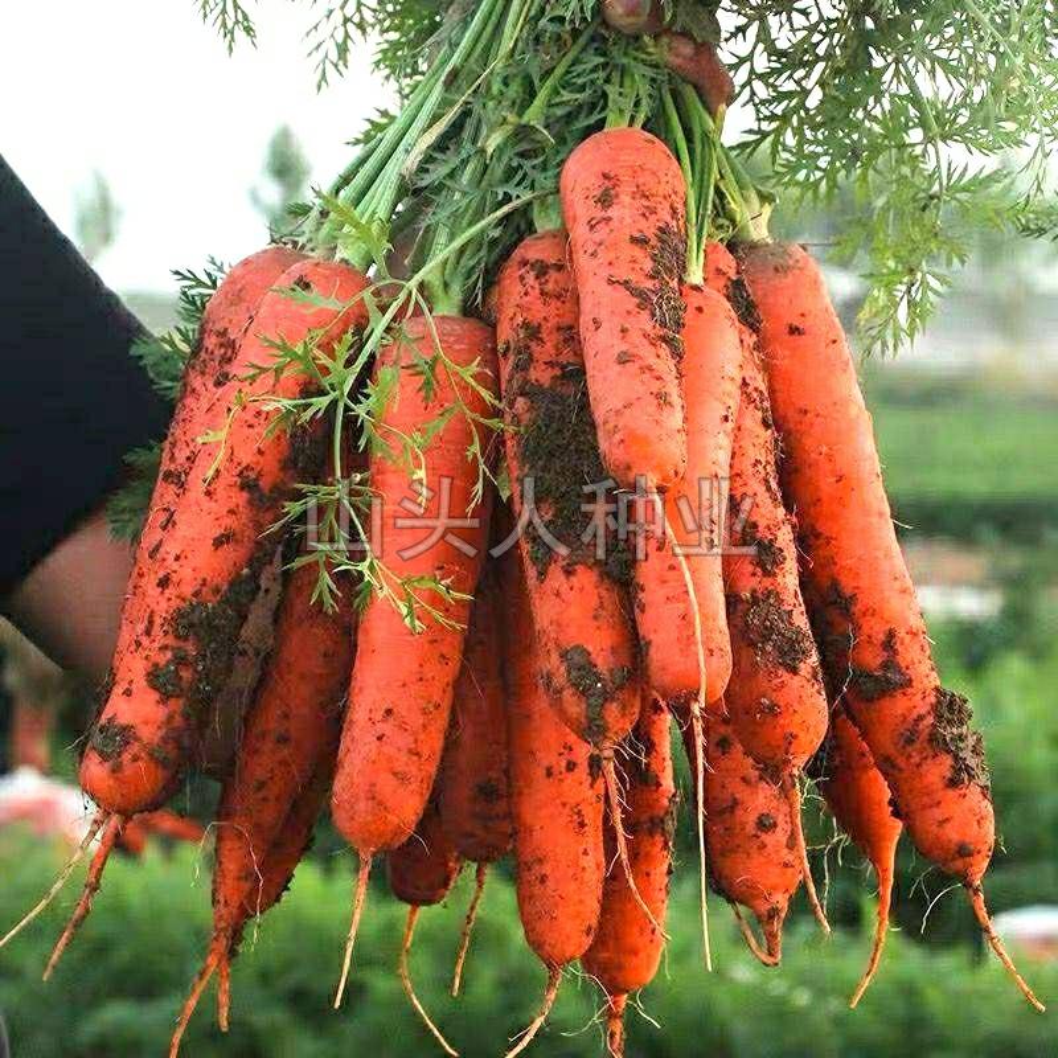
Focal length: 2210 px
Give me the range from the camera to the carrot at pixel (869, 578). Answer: 66.5 cm
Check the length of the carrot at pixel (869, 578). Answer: 24.5 cm
